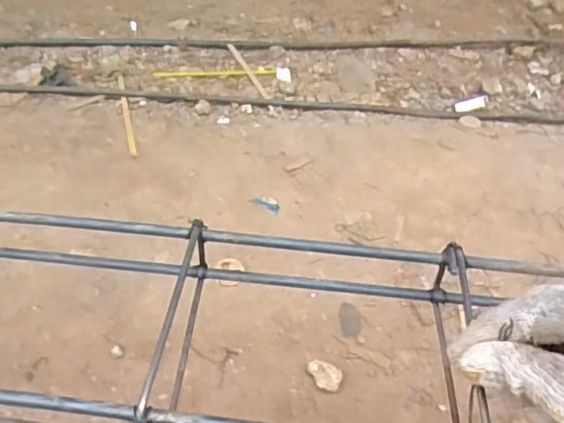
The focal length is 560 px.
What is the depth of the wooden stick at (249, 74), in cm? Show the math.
Opposite edges: (228, 43), (268, 98)
Real size ≈ 11.8 cm
Size in the image = √((268 - 228)² + (98 - 43)²) = 68 px
Depth = focal length × real size / size in the image = 560 × 11.8 / 68 = 97.2 cm
